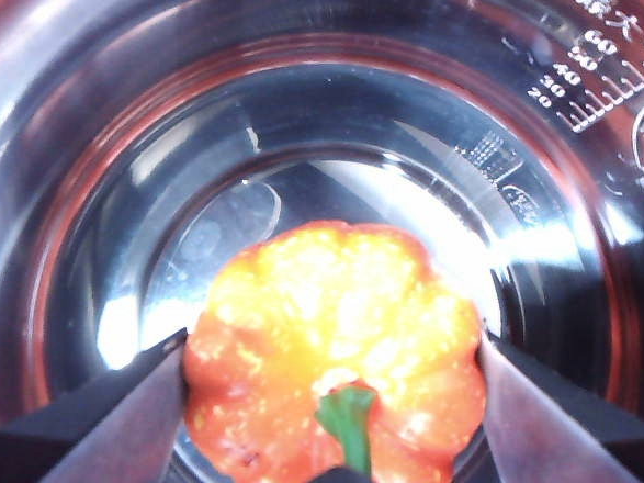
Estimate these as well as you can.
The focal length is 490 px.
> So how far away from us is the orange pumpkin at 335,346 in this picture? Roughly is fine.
roughly 112 mm
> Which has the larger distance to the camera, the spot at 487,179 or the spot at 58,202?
the spot at 487,179
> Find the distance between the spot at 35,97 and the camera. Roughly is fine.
roughly 120 mm
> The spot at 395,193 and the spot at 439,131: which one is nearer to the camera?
the spot at 439,131
